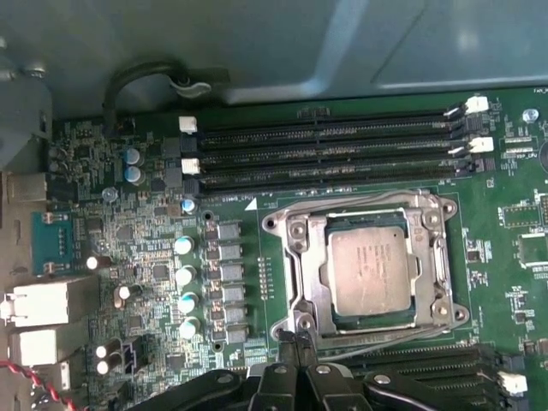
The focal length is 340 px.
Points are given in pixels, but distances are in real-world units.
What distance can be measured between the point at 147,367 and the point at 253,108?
0.144 m

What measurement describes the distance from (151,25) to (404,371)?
18.8 centimetres

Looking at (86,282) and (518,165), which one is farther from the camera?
(518,165)

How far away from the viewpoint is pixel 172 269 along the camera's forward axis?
0.173 m

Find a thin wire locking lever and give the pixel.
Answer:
(374, 348)

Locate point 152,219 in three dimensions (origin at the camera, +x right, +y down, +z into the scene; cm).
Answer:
(-6.3, 0.5, 17.4)

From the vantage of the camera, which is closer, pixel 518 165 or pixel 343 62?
pixel 343 62

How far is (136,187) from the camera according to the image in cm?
17.5

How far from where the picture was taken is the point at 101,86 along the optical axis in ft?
0.485

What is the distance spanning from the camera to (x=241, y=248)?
172 millimetres

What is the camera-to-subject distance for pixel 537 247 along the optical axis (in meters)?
0.179

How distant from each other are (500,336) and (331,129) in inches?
5.50

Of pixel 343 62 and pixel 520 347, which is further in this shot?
pixel 520 347

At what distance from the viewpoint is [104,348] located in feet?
0.521

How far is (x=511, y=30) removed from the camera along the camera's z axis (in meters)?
0.131

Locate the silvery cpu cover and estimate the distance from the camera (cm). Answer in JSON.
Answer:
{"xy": [312, 258], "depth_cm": 16.8}

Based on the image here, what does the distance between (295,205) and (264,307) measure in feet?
0.179

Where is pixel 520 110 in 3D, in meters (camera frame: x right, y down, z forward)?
(0.135, -0.055, 0.184)

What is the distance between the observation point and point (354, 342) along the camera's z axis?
6.75 inches
